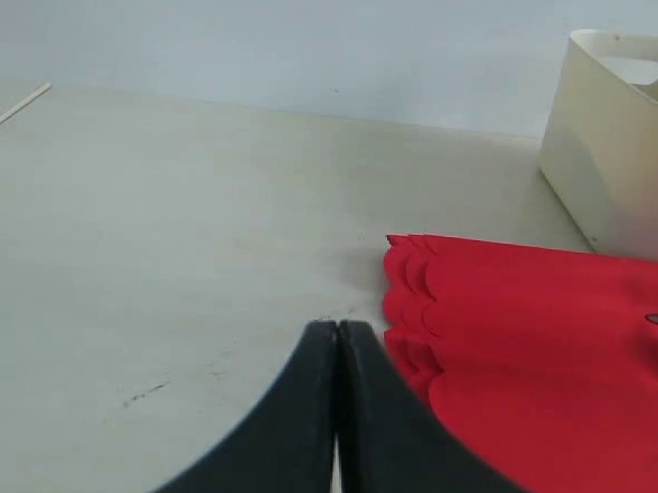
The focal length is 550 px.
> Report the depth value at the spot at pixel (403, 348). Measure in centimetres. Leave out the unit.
35.6
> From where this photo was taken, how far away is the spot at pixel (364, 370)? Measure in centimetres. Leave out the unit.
9.4
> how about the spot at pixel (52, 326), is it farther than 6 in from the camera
Yes.
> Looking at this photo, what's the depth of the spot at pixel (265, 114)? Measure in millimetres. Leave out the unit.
655
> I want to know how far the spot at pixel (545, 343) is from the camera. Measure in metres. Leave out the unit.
0.367
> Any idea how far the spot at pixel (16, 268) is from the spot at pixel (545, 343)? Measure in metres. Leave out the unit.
0.369
